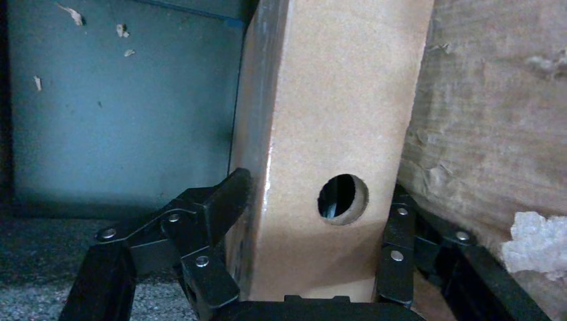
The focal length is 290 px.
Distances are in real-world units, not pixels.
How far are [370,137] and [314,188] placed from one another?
0.030 meters

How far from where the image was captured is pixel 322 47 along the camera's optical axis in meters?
0.103

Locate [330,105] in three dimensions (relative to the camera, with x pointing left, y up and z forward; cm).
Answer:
(-1.7, 2.2, 10.7)

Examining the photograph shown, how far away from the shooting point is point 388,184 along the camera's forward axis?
0.387ft

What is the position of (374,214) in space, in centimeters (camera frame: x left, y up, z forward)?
(-3.7, -2.1, 12.0)

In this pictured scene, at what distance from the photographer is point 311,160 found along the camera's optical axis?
11.0 centimetres

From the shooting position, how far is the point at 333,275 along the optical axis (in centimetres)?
12.1

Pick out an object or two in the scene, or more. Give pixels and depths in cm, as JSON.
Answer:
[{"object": "cardboard box", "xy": [335, 99], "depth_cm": 10.7}]

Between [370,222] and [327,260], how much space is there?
0.078ft

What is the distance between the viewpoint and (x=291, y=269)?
4.61 inches

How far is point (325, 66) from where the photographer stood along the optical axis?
10.4 centimetres

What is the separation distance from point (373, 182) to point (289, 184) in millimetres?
34

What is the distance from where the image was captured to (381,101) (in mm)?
111

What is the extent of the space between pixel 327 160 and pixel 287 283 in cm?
5.3

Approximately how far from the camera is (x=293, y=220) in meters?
0.113
